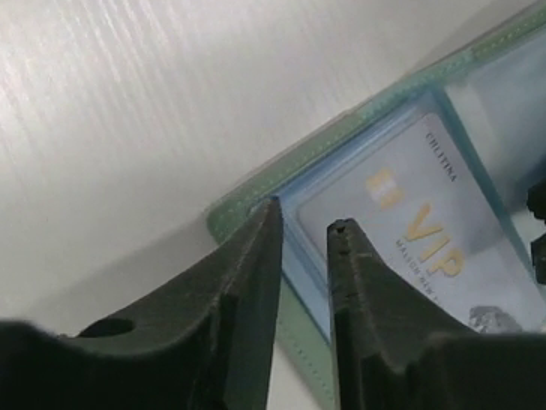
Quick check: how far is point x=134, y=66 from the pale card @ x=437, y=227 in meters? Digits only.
0.105
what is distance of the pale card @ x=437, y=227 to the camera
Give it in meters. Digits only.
0.188
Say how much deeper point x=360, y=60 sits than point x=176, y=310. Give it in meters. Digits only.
0.092
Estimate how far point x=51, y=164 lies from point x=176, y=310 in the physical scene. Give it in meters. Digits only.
0.094
